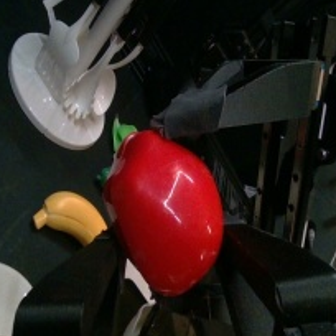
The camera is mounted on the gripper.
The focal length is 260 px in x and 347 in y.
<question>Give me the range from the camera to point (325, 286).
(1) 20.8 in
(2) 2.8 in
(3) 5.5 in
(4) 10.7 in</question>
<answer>2</answer>
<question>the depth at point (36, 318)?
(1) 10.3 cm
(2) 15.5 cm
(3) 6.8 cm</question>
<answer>3</answer>
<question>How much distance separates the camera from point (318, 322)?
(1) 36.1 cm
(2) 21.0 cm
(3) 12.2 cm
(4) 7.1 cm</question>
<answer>4</answer>
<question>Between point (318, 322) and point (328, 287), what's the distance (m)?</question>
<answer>0.008 m.</answer>
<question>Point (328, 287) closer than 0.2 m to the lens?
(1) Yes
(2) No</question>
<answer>1</answer>
